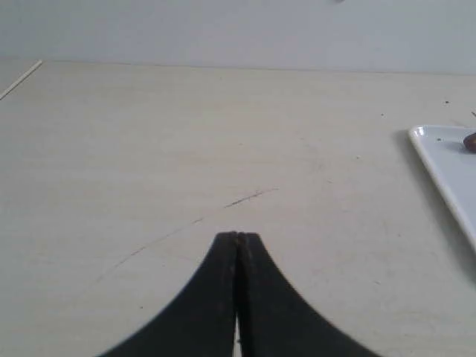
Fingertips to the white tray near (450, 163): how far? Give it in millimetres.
414
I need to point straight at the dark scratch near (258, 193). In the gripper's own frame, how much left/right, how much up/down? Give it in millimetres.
22 right, 103 down
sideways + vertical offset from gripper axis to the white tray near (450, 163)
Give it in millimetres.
255 right, 86 down
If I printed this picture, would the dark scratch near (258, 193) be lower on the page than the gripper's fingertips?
no
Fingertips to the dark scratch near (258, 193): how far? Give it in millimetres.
286
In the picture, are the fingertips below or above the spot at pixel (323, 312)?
above
